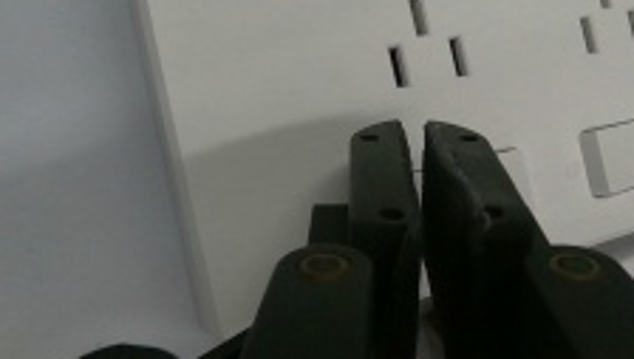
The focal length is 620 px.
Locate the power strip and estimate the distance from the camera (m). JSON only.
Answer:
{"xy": [564, 15], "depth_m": 0.124}

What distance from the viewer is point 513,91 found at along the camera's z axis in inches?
4.71

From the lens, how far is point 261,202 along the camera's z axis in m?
0.107

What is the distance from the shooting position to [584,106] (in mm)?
123

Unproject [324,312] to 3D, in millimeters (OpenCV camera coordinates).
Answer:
(1, 14, 65)

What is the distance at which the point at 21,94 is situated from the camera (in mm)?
122

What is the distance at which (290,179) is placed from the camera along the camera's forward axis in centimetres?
10.8

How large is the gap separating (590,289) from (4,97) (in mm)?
109

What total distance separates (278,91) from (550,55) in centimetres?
5.7

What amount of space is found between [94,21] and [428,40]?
0.067 metres

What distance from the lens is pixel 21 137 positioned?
0.399 ft

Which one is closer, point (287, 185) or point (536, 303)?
point (536, 303)

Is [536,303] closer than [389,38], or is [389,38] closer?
[536,303]

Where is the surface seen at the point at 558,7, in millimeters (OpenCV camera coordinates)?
(51, -36, 124)

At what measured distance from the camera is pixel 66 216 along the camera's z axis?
12.2 cm

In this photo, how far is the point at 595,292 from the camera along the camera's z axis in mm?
67

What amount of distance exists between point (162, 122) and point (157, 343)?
0.151 ft
